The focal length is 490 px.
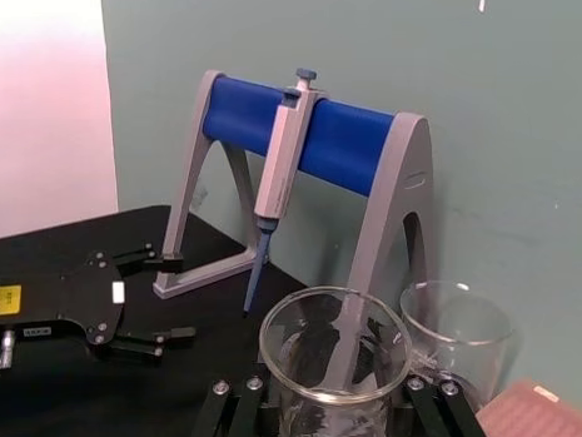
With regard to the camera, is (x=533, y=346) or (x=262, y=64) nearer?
(x=533, y=346)

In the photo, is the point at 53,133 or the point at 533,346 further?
the point at 53,133

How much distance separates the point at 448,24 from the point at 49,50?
0.83 m

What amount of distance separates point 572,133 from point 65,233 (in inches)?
27.26

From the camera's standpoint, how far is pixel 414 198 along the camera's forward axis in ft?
1.31

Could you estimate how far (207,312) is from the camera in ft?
1.96

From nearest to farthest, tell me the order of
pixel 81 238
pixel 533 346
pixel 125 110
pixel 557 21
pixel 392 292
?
pixel 557 21, pixel 533 346, pixel 392 292, pixel 81 238, pixel 125 110

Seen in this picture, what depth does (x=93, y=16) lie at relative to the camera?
3.235ft

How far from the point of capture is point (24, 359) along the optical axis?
1.655 ft

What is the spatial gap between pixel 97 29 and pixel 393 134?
0.85 metres

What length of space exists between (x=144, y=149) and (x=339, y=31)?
0.58m

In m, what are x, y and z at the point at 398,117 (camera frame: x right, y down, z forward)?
(0.084, -0.079, 0.377)

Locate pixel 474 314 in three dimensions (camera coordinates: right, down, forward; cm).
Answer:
(16.7, 8.7, 44.4)

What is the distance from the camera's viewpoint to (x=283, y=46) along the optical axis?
60.0cm

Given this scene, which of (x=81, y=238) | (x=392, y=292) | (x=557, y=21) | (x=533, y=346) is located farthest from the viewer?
(x=81, y=238)

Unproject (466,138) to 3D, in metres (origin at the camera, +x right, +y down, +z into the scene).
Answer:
(0.159, -0.073, 0.439)

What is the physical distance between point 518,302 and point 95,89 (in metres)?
0.93

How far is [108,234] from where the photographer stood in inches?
30.33

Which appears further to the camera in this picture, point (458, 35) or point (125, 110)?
point (125, 110)

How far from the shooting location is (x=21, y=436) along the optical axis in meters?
0.42

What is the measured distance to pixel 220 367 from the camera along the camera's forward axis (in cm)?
50.8

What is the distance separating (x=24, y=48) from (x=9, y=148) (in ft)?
0.65

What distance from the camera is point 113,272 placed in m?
0.40
